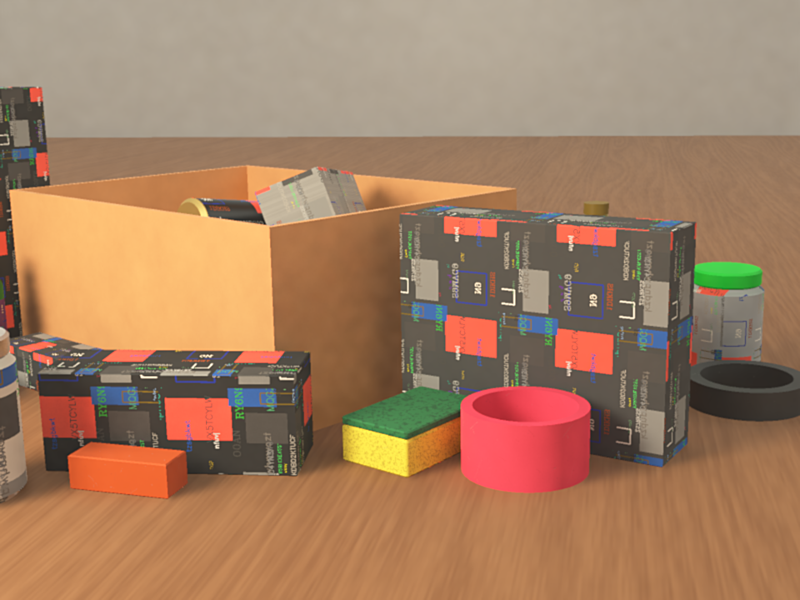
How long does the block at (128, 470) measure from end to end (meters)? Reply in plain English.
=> About 0.083m, I think.
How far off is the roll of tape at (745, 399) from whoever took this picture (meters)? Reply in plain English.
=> Approximately 0.895m.
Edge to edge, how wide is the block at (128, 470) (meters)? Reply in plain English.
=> Approximately 0.034m.
